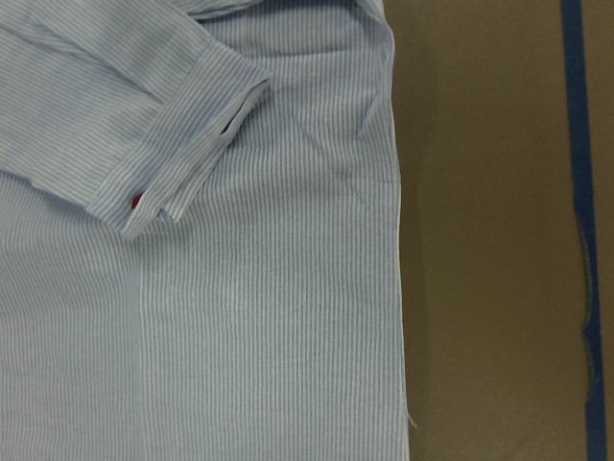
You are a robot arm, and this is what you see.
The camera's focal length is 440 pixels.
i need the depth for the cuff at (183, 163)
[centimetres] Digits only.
23.6
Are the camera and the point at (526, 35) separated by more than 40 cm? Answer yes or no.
No.
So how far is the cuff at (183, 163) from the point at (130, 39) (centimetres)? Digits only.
8.0
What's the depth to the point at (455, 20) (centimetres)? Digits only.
23.4
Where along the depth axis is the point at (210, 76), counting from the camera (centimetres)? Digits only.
23.9
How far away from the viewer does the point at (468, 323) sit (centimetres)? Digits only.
23.9
